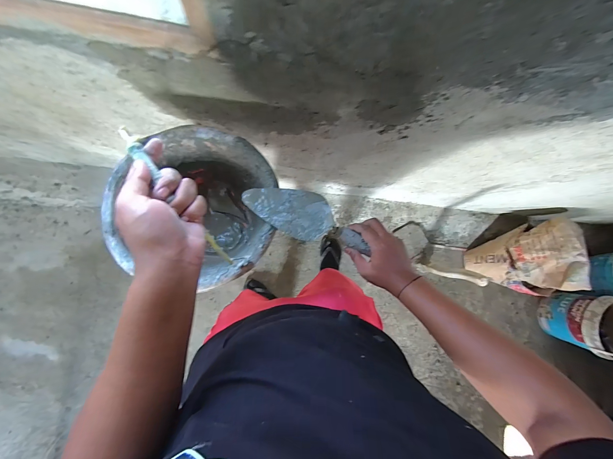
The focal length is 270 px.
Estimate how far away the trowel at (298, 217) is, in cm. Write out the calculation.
Edge pixels: (241, 194), (370, 254)
True span ≈ 25.6 cm
Apparent span = √((370 − 241)² + (254 − 194)²) = 142 px
Depth = focal length × true span / apparent span = 270 × 25.6 / 142 = 48.7 cm
